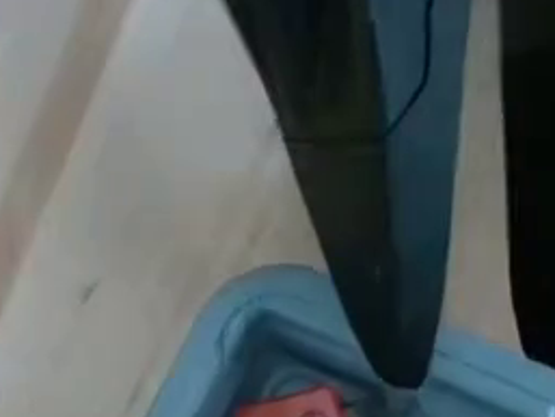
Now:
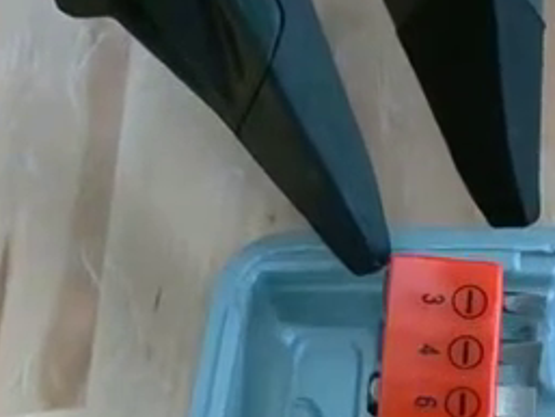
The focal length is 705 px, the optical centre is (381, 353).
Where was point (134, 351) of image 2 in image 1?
[43, 351]
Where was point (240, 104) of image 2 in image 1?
moved
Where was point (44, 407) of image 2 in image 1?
out of view
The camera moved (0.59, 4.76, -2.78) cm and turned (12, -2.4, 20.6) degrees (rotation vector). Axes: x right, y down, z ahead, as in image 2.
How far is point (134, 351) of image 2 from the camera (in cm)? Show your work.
Same point in image 1: (43, 351)
Lens distortion: small
Without the rotation = (43, 351) rotated by (-12, 2.4, -20.6) degrees = (114, 614)
Shift in y = 614 - 351 = 263 px
Pixels from centre = 614 - 353 = 261 px
Depth = (focal length * move down - pixels from centre * move ahead) / shift = (705 * 4.76 - 261 * (-2.78)) / 263 = (3355.8 - (-725.58)) / 263 = 4081.38 / 263 = 15.5 cm
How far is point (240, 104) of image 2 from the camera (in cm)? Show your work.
Same point in image 1: it moved, so can't triangulate
Depth: about 12.2 cm
